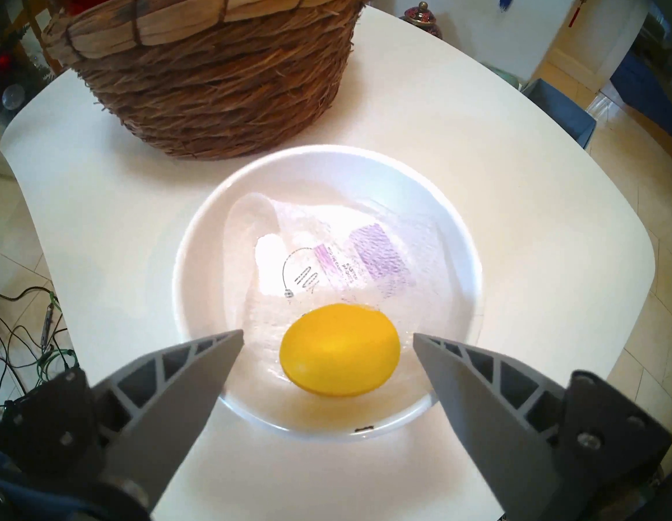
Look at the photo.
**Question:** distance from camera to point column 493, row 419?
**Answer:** 6.4 cm

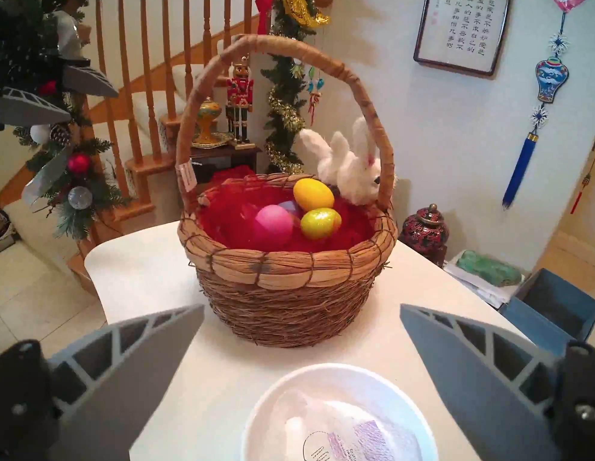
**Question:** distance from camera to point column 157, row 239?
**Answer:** 47.7 cm

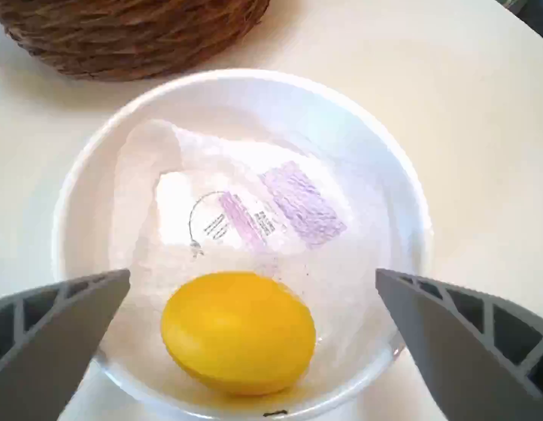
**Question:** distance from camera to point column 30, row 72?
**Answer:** 22.1 cm

